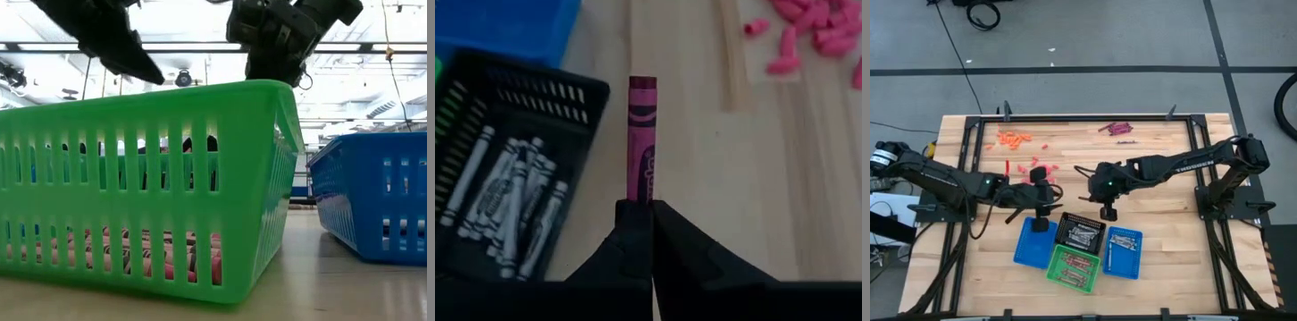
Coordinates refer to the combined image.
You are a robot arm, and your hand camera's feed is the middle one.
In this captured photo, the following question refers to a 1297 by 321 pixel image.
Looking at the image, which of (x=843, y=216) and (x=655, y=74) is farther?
(x=655, y=74)

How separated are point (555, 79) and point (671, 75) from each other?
0.100 metres

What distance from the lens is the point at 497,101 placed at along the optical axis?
0.250 meters

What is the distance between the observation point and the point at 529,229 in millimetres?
223

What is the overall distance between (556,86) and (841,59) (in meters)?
0.228

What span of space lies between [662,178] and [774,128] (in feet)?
0.306

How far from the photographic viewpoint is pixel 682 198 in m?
0.241

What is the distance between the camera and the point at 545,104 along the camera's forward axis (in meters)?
0.238

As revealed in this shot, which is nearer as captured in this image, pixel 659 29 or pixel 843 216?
pixel 843 216

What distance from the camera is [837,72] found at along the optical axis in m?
0.276

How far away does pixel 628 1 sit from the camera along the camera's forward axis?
11.55 inches

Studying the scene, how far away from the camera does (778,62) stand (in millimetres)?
271

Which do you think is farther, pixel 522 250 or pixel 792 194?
pixel 792 194

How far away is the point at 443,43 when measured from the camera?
8.25 inches

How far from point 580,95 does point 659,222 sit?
150mm

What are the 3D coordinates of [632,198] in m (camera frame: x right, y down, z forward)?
(-0.005, 0.012, 0.106)

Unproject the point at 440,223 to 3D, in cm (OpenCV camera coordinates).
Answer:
(-14.6, 4.4, 22.1)

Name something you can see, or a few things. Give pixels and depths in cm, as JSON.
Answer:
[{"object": "maroon crayon", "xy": [642, 139], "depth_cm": 10.1}]
